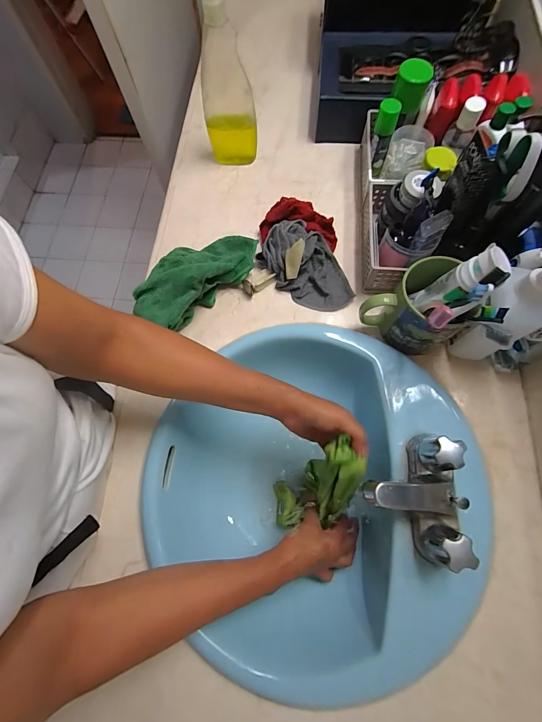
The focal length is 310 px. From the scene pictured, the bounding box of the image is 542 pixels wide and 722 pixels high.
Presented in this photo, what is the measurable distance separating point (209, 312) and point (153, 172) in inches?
65.32

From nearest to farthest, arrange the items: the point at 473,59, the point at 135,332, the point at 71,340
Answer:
the point at 71,340 < the point at 135,332 < the point at 473,59

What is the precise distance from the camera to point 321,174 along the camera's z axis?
0.626 m

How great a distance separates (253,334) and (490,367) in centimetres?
36.7

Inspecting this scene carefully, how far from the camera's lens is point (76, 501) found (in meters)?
0.339

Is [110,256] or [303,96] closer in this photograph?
[303,96]

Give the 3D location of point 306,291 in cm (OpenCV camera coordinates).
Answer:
(5.9, -11.6, 52.3)

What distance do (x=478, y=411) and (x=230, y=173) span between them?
615mm

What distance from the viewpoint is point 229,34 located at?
45.3 cm

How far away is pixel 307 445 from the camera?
1.795 feet

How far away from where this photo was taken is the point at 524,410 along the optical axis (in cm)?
45.6

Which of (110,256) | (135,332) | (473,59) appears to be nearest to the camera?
(135,332)

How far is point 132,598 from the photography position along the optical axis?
31.0 centimetres

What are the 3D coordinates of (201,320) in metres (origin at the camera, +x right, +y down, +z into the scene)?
(-0.115, -0.067, 0.520)

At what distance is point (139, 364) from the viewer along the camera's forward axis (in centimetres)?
32.1

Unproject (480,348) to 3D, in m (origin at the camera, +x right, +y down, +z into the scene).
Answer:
(0.303, -0.018, 0.455)

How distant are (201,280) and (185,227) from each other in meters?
0.208

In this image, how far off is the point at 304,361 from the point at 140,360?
28.3cm

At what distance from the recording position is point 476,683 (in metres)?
0.363

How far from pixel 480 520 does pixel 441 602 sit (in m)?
0.117

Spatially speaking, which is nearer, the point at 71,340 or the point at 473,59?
the point at 71,340

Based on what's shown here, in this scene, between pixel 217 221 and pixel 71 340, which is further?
pixel 217 221

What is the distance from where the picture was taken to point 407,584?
0.382 metres
